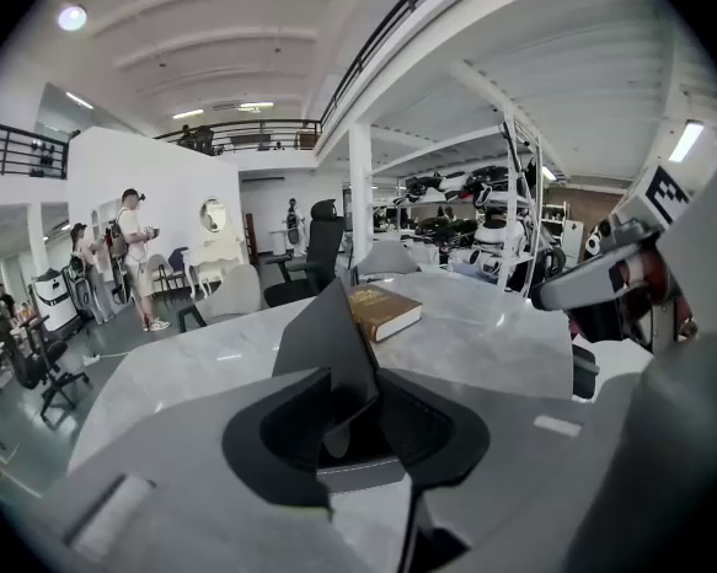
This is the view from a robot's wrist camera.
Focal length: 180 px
The depth of the surface at (325, 119) is 3.69m.
Between the surface at (365, 161) and the surface at (433, 173), the one more in the foreground is the surface at (433, 173).
The surface at (272, 312) appears at a camera distance of 0.53m.
The range from the camera to the surface at (391, 151) is 3.77m.
